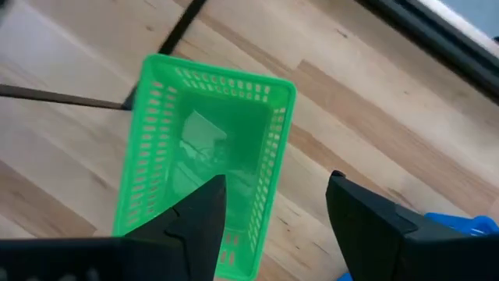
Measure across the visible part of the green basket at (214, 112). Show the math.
True span: about 11.4 cm
Edges: (127, 153), (277, 183)
Apparent span = sqrt((277 - 127)^2 + (183 - 153)^2) = 153 px
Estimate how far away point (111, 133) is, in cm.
24.5
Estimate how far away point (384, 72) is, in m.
0.235
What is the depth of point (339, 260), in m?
0.245
